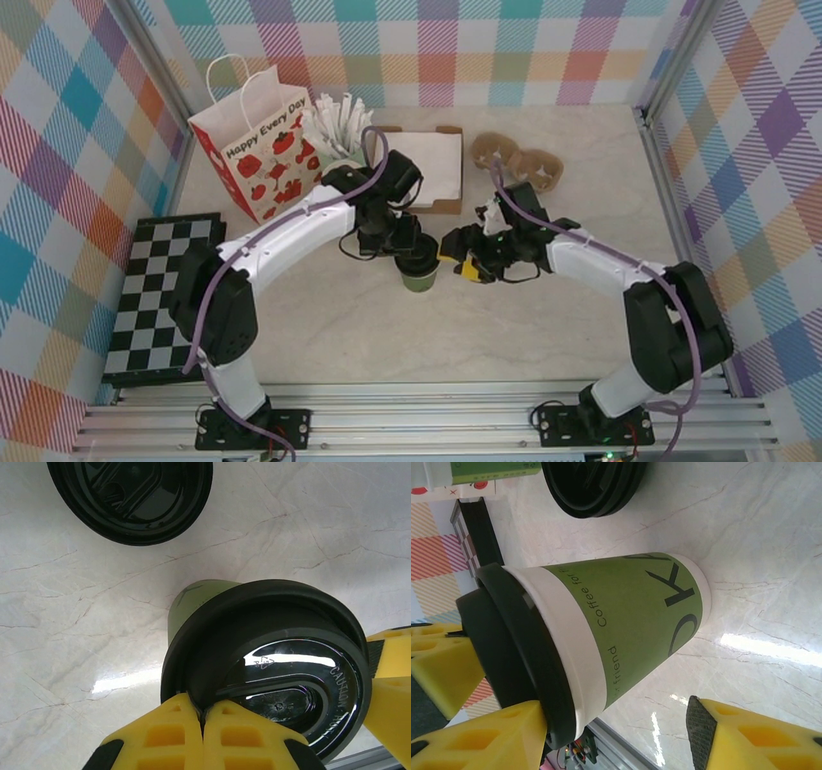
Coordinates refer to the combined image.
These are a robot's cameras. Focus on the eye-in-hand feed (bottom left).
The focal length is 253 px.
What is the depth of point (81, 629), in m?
0.191
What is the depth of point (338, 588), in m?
0.234
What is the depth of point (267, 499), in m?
0.196
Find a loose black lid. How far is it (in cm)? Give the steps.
Pixel: (131, 498)
Edge pixels: (66, 504), (205, 504)
Span in the image = 205 - 66 = 139 px
Real span ≈ 7.9 cm
Depth = focal length · real span / span in the image = 253 · 7.9 / 139 = 14.4 cm
